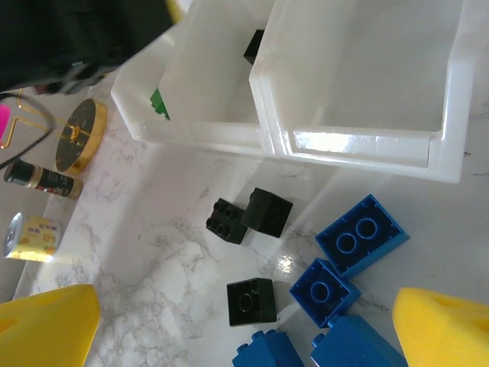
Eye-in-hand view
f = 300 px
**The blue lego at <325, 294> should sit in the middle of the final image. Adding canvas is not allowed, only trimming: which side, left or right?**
left

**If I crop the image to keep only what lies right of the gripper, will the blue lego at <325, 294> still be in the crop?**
yes

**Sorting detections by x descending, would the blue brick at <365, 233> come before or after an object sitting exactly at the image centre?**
before

